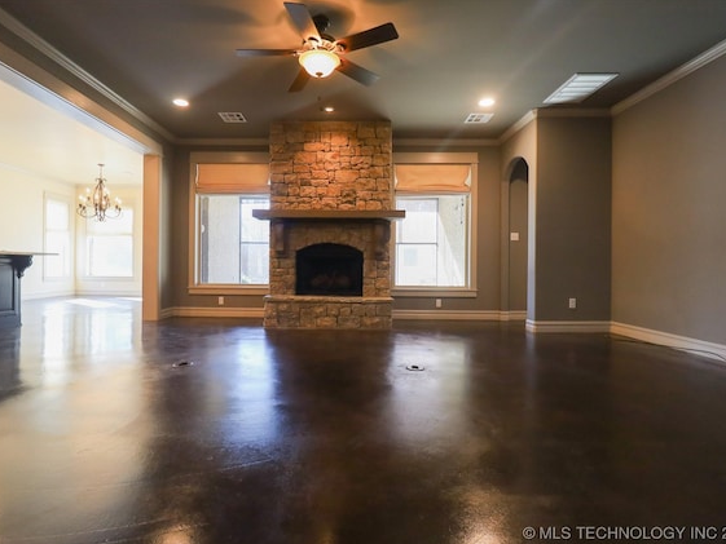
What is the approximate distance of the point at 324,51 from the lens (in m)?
3.09

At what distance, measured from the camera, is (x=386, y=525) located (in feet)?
4.19

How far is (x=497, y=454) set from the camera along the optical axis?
1.78 metres

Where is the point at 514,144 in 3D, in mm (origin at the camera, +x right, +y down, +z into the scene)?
(2295, -1952, 5845)

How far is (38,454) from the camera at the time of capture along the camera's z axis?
1.66m

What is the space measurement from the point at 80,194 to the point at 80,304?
156 inches

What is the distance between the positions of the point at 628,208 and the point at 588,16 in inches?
103

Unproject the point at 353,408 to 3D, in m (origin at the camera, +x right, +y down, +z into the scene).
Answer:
(-0.06, 0.84, 2.29)

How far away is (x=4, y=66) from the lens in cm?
307

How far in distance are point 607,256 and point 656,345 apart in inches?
52.1

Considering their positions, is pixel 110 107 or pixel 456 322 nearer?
pixel 110 107

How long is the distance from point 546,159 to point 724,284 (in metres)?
2.40

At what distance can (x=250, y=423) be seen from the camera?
206cm

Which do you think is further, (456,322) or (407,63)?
(456,322)

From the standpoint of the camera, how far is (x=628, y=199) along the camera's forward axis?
4.86 metres

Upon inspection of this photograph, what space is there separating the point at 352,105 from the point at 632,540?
491 centimetres

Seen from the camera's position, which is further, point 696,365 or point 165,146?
point 165,146

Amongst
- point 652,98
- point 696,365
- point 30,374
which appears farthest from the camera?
point 652,98

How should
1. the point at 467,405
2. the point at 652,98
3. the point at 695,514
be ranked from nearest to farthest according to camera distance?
the point at 695,514 < the point at 467,405 < the point at 652,98

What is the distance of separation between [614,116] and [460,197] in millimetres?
2283

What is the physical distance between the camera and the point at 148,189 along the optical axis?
5.81 metres

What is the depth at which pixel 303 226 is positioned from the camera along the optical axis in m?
5.58

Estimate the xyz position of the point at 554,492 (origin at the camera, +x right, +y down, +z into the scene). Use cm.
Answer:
(74, 86, 149)
